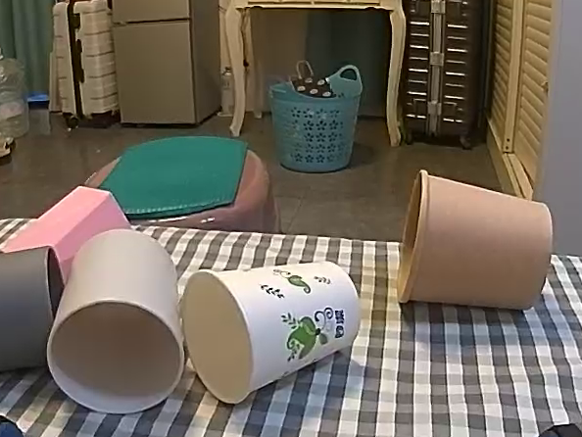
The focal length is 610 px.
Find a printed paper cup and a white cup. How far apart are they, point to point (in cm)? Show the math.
Printed paper cup: at (272, 330), depth ≈ 29.5 cm
White cup: at (121, 340), depth ≈ 29.5 cm
Offset across the image ≈ 7.7 cm
Depth offset = 29.5 - 29.5 = 0.0 cm
Straight-line distance = √(offset across the image² + depth offset²) = √(7.7² + 0.0²) = 7.7 cm
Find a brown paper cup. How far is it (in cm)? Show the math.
Position in the image: (478, 252)
Edge pixels: (471, 307), (480, 187)
Span in the image = √((480 - 471)² + (307 - 187)²) = 120 px
Actual span ≈ 7.6 cm
Depth = focal length · actual span / span in the image = 610 · 7.6 / 120 = 38.6 cm
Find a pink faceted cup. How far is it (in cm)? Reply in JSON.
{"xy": [76, 218], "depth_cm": 42.0}
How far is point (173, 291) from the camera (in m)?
0.34
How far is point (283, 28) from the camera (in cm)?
268.7
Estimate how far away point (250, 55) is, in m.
2.77
